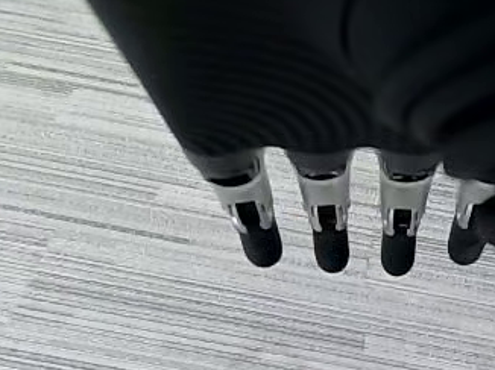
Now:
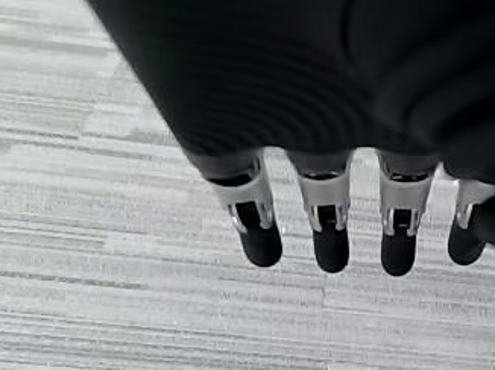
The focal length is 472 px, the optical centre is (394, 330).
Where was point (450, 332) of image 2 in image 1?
[494, 316]
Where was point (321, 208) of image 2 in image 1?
on the gripper
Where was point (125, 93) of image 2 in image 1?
hidden
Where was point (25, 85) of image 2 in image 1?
[90, 29]
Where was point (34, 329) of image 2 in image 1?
[84, 275]
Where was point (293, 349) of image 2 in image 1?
[332, 318]
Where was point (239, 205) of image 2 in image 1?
on the gripper
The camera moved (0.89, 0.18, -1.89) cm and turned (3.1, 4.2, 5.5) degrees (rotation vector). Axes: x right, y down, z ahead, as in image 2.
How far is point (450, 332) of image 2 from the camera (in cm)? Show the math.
In image 1: (494, 316)
Lens distortion: small
Without the rotation = (494, 316) rotated by (-3.1, -4.2, -5.5) degrees = (458, 334)
Shift in x = 458 − 450 = 8 px, too small to triangulate
Depth by eye ≈ 74.9 cm
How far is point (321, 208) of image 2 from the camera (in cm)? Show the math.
In image 1: it moves with the camera, so can't triangulate
Depth by eye ≈ 16.9 cm
